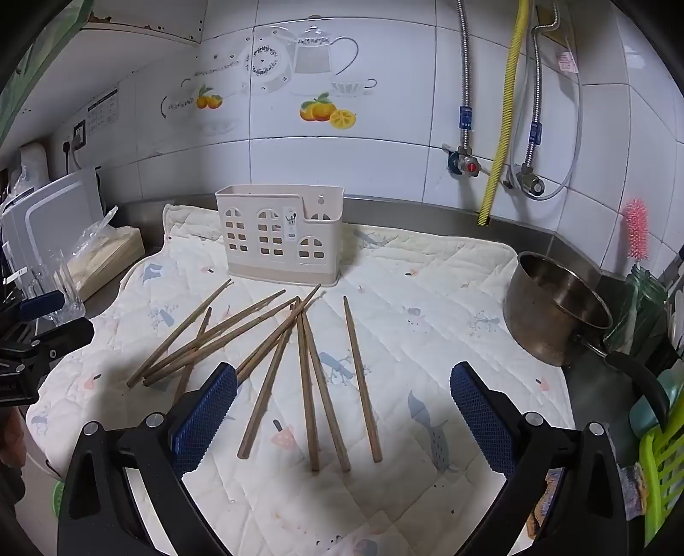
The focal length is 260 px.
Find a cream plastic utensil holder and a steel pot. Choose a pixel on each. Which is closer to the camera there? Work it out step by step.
Cream plastic utensil holder: at (281, 232), depth: about 36.1 cm
Steel pot: at (554, 315), depth: about 24.2 cm
Compare the depths: 24.2 < 36.1
Closer: steel pot
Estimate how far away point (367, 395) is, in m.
0.245
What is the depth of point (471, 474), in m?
0.167
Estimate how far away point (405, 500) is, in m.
0.155
